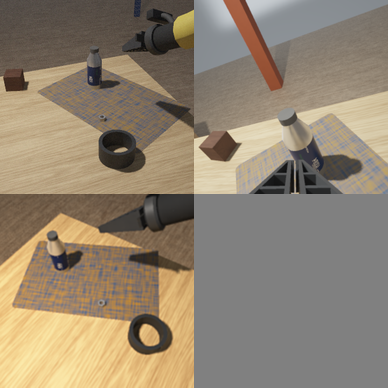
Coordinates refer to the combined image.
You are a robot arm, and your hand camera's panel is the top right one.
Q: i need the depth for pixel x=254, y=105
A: 2.23 metres
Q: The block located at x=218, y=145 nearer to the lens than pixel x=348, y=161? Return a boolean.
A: False
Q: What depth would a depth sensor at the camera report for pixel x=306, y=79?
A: 2.27 metres
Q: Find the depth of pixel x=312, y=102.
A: 1.80 metres
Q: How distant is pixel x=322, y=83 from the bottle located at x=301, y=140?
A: 1.80 metres
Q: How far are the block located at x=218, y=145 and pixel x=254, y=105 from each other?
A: 1.80 metres
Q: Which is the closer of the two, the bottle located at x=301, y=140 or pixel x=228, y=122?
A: The bottle located at x=301, y=140
